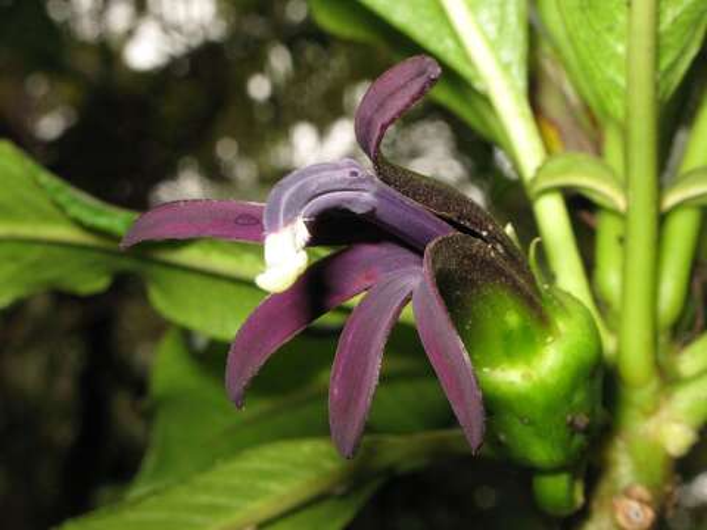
distance camera to the purple petal lobe @ 448,357 (cm) ... 16.5
the purple petal lobe @ 448,357 real-world length (cm) ... 2.3
camera-to-dark purple petal @ 405,180 distance (cm) ... 17.5
